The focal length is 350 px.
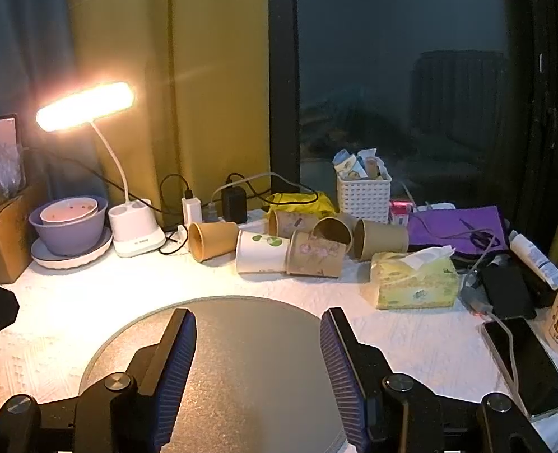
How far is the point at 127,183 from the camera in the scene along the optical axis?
0.632 metres

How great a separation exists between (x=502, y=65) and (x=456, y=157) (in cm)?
36.8

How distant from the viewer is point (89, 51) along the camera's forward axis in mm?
489

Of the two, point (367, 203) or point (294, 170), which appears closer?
point (367, 203)

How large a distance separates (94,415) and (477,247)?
61.3cm

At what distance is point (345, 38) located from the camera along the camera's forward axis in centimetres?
68.9

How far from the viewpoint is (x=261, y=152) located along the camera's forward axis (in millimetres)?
673

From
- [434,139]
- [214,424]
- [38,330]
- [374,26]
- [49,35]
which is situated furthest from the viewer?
[434,139]

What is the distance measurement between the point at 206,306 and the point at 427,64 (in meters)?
0.794

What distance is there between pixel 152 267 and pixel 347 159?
41.2 centimetres

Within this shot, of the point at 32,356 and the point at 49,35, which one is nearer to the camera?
the point at 32,356

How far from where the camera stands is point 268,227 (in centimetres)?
69.8

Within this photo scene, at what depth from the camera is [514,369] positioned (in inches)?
11.76

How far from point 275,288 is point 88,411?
0.463 meters

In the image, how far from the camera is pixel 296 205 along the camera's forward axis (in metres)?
0.667

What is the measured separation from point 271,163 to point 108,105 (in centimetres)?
36.2

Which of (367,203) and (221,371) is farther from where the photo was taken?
(367,203)

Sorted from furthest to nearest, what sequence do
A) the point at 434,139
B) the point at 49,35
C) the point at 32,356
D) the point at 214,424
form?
the point at 434,139 → the point at 49,35 → the point at 32,356 → the point at 214,424

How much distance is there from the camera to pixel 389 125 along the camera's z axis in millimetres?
815

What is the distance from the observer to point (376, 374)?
3.31 inches

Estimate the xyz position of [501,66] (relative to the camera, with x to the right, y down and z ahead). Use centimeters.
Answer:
(72.6, -51.1, 85.5)

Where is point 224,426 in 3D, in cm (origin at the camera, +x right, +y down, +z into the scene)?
(-5.0, 19.4, 29.1)

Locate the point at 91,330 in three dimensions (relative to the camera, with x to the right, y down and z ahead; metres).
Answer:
(-0.257, 0.144, 0.412)
